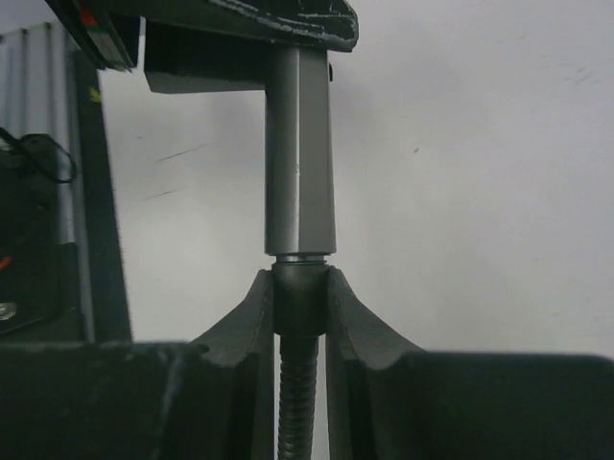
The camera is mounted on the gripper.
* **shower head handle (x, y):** <300, 163>
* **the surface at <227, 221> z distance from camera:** 31.1 centimetres
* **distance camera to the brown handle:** No brown handle in view
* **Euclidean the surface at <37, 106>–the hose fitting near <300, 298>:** 41.2 centimetres
